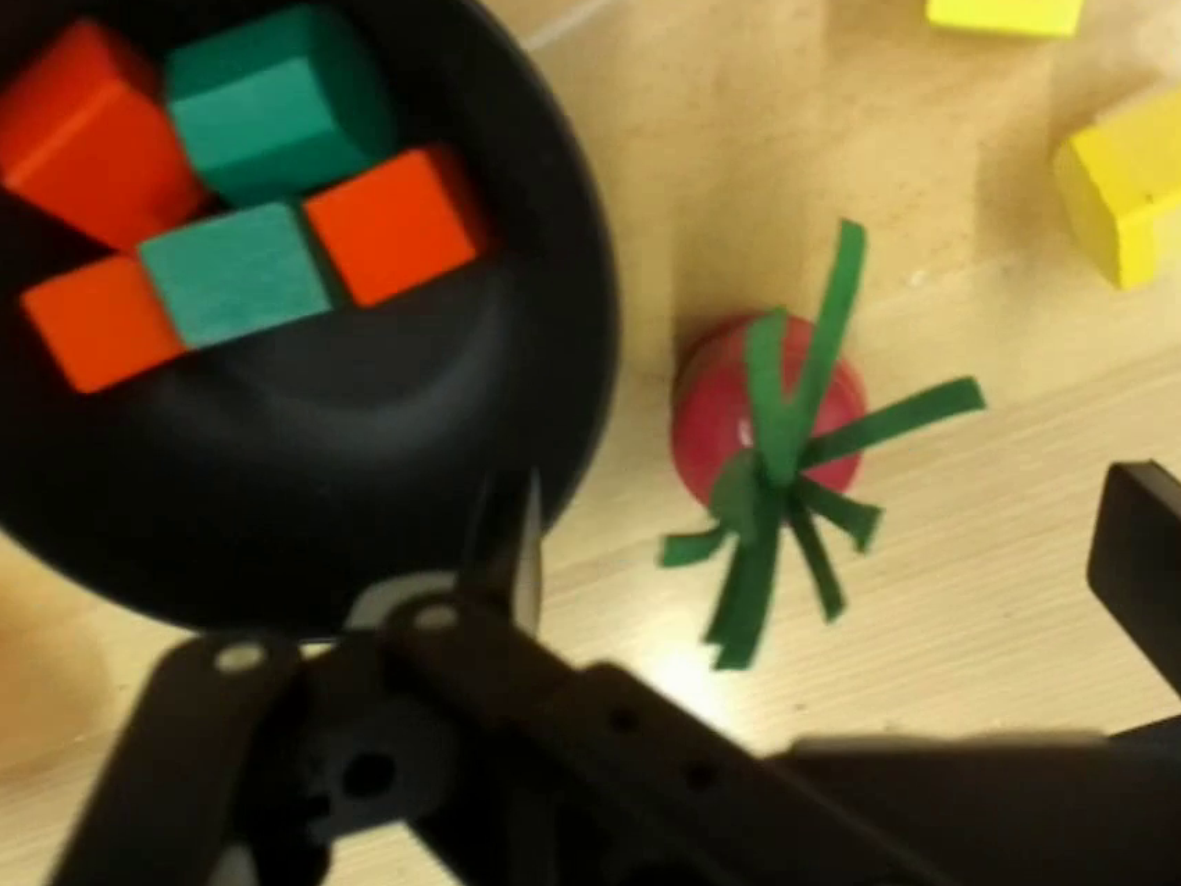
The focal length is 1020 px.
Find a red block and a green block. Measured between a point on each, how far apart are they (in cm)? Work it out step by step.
Red block: at (81, 135), depth: about 22.6 cm
Green block: at (278, 96), depth: about 21.9 cm
Gap in the image plane: about 4.6 cm
Depth gap = 22.6 - 21.9 = 0.7 cm
Total distance = sqrt(gap in the image plane^2 + depth gap^2) = sqrt(4.6^2 + 0.7^2) = 4.7 cm
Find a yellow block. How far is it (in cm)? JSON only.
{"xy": [1173, 172], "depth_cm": 24.0}
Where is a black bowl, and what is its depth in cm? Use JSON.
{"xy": [253, 482], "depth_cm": 29.7}
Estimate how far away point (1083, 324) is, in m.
0.287
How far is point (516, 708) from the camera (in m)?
0.092
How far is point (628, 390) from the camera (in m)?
0.300
